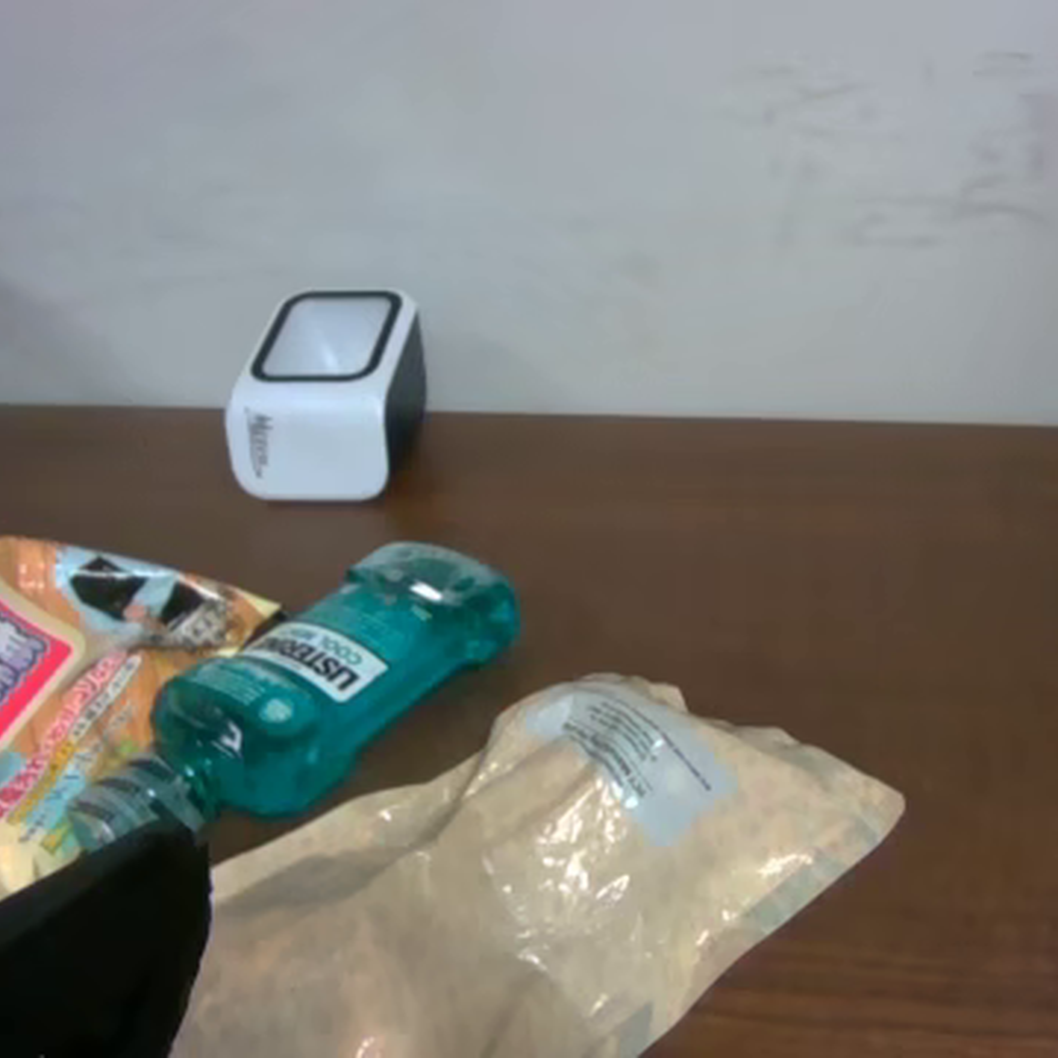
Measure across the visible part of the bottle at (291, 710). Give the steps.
Actual size ≈ 17.2 cm
Opposite edges: (80, 844), (500, 579)
Apparent size = √((500 - 80)² + (844 - 579)²) = 497 px
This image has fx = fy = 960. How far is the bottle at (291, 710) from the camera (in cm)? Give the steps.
Depth = focal length · actual size / apparent size = 960 · 17.2 / 497 = 33.2 cm
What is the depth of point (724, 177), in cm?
55.2
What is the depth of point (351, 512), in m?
0.529
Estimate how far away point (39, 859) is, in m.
0.295
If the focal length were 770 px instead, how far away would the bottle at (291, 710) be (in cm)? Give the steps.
Depth = focal length · actual size / apparent size = 770 · 17.2 / 497 = 26.6 cm
